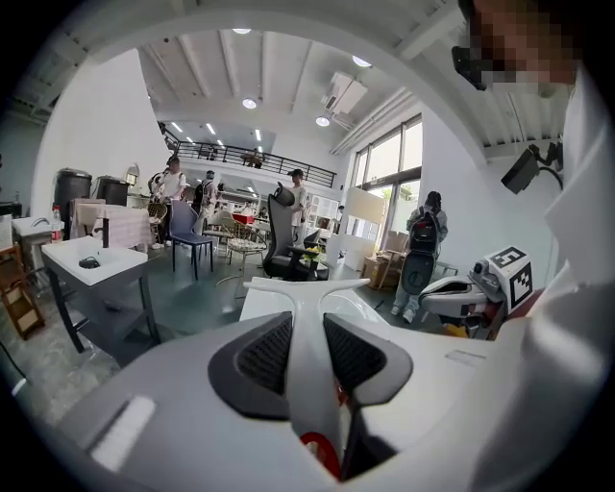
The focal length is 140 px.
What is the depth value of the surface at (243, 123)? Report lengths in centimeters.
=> Roughly 508.5 cm from the viewpoint.
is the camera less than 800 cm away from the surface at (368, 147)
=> yes
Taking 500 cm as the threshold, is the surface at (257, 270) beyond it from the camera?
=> no
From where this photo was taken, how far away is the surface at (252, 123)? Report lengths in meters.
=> Roughly 5.169 m from the viewpoint.
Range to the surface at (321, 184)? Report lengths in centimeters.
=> Estimated at 632.8 cm.
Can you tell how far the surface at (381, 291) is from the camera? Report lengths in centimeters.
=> About 228.7 cm.
